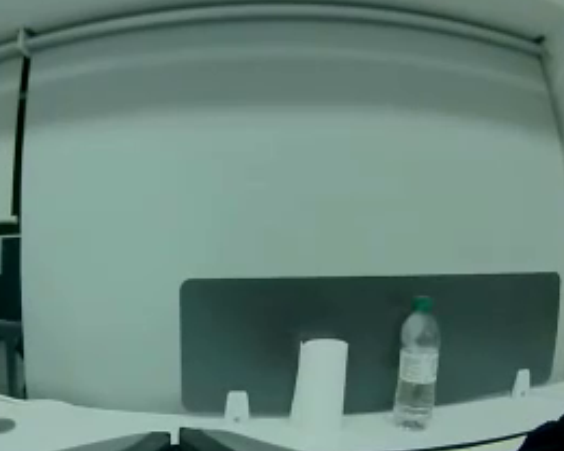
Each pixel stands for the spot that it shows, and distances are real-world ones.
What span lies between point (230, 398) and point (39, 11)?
1.143 meters

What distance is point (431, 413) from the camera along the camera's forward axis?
1.720 feet

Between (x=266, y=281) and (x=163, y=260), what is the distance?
1.160ft

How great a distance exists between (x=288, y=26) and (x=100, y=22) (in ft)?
1.817

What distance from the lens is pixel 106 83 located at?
2.659ft

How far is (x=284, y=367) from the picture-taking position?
0.532m

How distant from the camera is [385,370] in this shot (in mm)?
566

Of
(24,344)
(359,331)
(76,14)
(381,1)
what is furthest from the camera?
(381,1)

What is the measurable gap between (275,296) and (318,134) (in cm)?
50.4

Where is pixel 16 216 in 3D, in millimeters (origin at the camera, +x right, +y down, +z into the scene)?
(-735, -45, 719)

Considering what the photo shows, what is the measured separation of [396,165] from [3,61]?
1.248m

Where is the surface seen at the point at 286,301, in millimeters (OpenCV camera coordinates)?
(10, 124, 542)

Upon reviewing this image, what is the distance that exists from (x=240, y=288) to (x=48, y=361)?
632mm

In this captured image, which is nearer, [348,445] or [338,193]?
[348,445]

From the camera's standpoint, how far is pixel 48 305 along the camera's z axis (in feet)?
2.303

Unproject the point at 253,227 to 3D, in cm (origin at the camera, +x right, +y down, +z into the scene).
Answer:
(-6.8, 0.5, 81.9)

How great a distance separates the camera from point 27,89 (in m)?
0.771

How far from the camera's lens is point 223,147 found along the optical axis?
32.86 inches

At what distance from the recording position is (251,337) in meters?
0.526

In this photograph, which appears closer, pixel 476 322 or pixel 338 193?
pixel 476 322

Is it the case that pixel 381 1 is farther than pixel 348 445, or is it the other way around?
pixel 381 1

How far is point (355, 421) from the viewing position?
0.536m

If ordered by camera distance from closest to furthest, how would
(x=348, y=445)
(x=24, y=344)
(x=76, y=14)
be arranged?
1. (x=348, y=445)
2. (x=24, y=344)
3. (x=76, y=14)
